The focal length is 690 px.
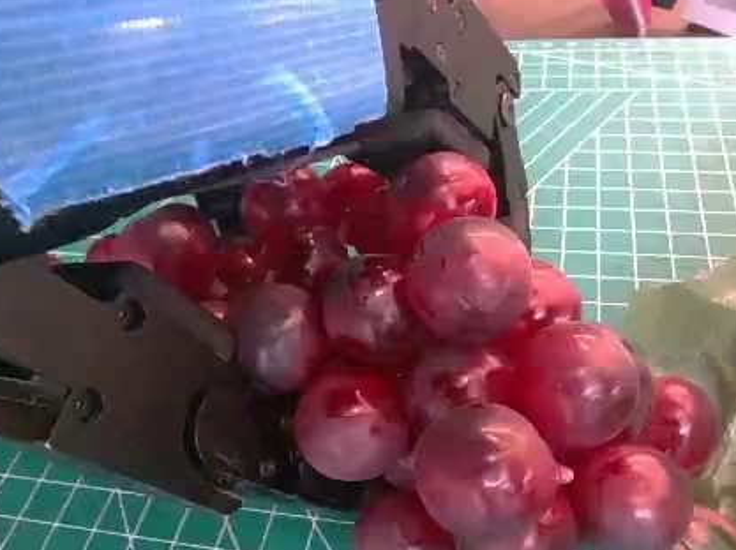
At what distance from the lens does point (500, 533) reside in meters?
0.093

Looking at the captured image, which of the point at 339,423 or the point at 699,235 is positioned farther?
the point at 699,235

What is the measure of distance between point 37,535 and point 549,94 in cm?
20.4

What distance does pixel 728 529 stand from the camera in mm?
122

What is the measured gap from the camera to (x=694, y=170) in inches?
8.01

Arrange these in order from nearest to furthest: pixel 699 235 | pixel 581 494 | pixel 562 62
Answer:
pixel 581 494 < pixel 699 235 < pixel 562 62

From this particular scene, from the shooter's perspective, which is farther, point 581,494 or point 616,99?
point 616,99

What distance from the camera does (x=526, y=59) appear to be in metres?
0.266

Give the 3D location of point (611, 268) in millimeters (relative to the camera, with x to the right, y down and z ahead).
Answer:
(63, -2, 177)

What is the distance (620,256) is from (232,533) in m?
0.117

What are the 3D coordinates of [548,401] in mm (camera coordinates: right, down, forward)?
(25, 17, 93)

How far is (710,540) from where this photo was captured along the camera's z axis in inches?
4.78

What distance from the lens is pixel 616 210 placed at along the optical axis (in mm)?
193

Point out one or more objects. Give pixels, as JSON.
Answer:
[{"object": "grapes", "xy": [452, 399]}]

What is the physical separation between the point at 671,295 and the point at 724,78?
0.390 feet

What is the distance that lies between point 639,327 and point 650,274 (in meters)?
0.020

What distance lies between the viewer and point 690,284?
0.539ft

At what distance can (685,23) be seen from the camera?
5.483 feet
